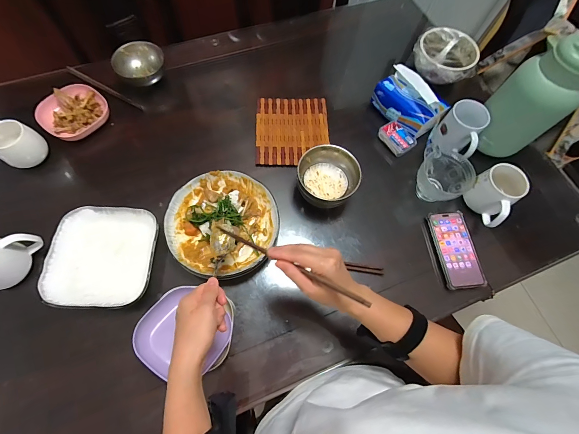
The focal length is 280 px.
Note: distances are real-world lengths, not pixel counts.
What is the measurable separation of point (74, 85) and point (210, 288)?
67.6cm

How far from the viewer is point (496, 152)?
2.488 feet

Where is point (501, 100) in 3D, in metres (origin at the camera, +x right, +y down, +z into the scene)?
(0.495, -0.273, 0.683)

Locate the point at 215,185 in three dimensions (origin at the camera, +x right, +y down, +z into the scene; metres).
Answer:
(-0.162, -0.068, 0.617)

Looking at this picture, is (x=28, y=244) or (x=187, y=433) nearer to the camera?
(x=187, y=433)

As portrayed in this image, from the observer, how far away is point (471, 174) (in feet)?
2.046

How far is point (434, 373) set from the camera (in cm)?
37.5

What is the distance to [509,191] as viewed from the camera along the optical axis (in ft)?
2.157

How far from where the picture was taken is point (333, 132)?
75.0 centimetres

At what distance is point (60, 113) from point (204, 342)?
2.297ft

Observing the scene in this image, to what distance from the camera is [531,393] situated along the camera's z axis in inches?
8.78

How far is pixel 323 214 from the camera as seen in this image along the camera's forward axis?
27.67 inches

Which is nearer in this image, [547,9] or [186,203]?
[186,203]

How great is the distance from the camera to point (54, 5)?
39.49 inches

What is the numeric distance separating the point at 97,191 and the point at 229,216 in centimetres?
47.9

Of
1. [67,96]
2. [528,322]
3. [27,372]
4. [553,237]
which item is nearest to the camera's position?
[27,372]

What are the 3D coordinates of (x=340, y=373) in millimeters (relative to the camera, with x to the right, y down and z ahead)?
(79, 245, 446)

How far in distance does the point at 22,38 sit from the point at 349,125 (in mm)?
1535

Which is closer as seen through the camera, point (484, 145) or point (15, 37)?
point (484, 145)

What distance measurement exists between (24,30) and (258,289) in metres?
1.602

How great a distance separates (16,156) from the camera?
59.2 centimetres

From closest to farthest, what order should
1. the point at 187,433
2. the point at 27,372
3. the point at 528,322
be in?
the point at 187,433 < the point at 27,372 < the point at 528,322

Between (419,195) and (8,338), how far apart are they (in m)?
0.889
